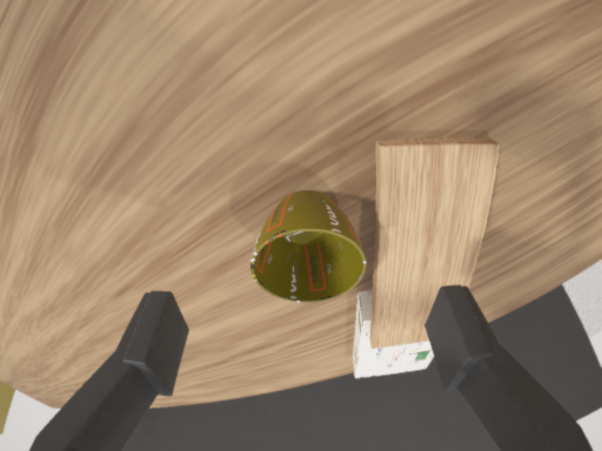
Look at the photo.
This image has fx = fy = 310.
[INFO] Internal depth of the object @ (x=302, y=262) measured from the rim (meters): 0.030 meters
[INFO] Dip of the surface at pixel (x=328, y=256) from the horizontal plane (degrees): 74 degrees
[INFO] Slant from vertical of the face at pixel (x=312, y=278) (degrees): 11 degrees
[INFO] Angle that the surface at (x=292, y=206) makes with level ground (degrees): 75 degrees
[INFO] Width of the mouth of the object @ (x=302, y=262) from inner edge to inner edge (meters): 0.044 meters
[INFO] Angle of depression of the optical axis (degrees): 47 degrees
